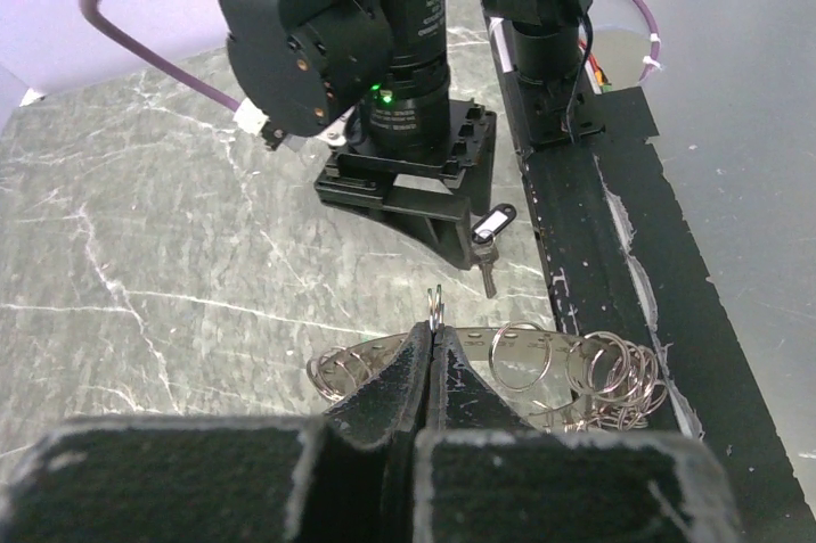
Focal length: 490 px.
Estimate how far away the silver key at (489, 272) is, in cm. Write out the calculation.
True size: about 4.6 cm
Opposite edges: (484, 244), (494, 295)
Size in the image = sqrt((494 - 484)^2 + (295 - 244)^2) = 52 px
Distance = focal length * true size / size in the image = 490 * 4.6 / 52 = 43.3 cm
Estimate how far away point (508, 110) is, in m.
0.506
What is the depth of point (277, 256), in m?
0.474
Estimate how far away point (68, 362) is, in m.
0.470
